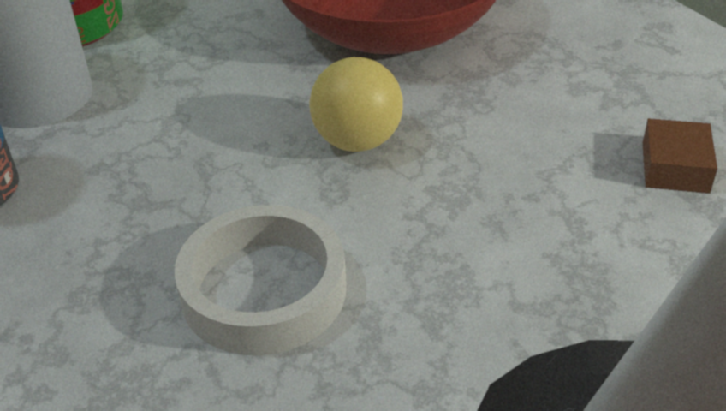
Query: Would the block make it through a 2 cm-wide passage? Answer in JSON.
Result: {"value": false}
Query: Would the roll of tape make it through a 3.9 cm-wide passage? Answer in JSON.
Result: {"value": false}
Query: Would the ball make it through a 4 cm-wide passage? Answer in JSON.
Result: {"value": false}
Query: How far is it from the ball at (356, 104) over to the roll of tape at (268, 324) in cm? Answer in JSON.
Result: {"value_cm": 16.8}
